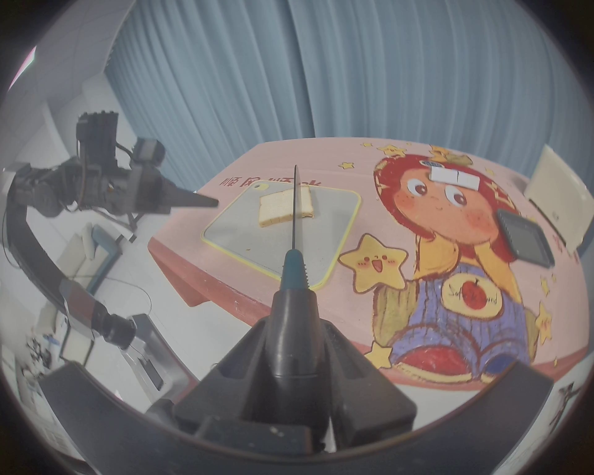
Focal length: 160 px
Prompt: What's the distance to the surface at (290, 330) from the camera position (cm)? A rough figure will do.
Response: approx. 6 cm

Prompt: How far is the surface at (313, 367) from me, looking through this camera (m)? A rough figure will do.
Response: approx. 0.05 m

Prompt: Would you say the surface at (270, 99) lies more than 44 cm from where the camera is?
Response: yes

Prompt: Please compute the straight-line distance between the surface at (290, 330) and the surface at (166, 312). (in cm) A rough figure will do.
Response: approx. 166 cm

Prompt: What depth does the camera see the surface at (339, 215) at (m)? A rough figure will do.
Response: approx. 0.25 m

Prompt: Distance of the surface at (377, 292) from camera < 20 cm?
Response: yes

